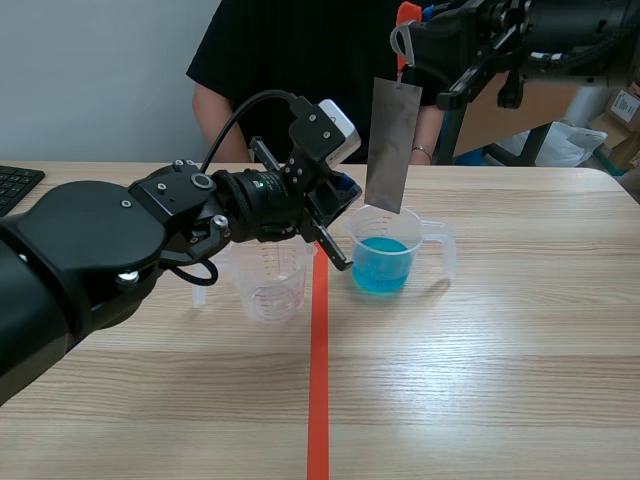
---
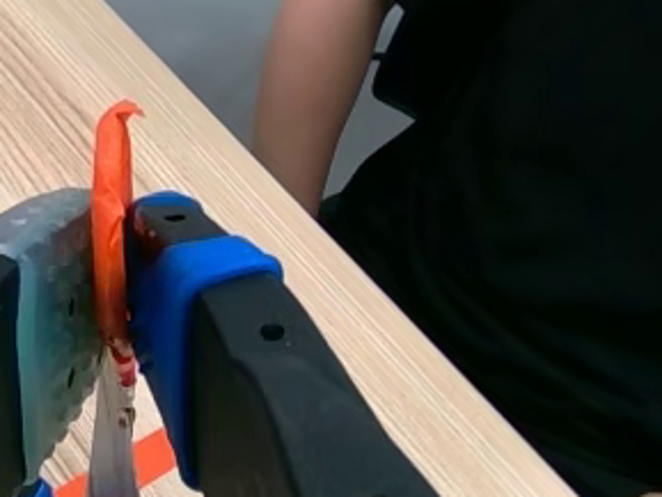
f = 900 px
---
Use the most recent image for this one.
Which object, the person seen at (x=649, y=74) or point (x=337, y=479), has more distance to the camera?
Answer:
The person seen at (x=649, y=74) is farther.
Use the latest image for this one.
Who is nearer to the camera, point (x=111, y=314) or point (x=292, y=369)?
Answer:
Point (x=292, y=369) is closer to the camera.
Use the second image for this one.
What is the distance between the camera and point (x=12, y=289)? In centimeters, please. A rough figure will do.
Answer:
Approximately 10 centimetres.
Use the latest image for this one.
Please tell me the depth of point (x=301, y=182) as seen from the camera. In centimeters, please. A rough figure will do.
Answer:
Looks like 73 centimetres.
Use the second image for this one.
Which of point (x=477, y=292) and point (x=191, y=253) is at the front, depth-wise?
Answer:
The closer one is point (x=191, y=253).
